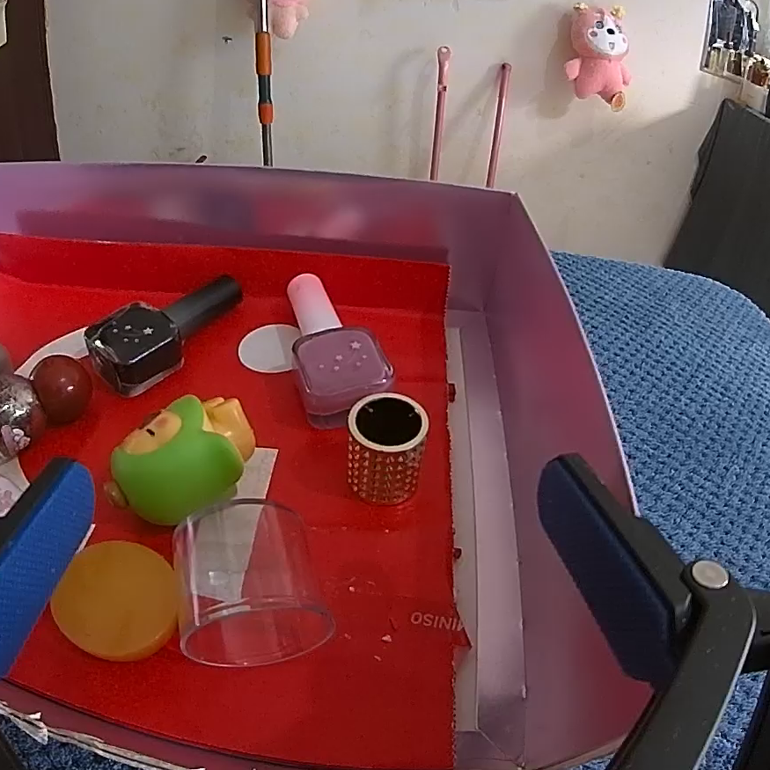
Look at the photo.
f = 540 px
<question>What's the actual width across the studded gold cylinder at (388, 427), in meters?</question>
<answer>Approximately 0.023 m</answer>
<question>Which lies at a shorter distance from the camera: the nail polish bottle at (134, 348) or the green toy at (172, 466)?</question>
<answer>The green toy</answer>
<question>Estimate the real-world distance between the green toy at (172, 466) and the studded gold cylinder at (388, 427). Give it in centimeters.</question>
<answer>Approximately 7.1 cm</answer>
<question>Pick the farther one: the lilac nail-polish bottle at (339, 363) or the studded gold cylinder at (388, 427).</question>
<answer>The lilac nail-polish bottle</answer>
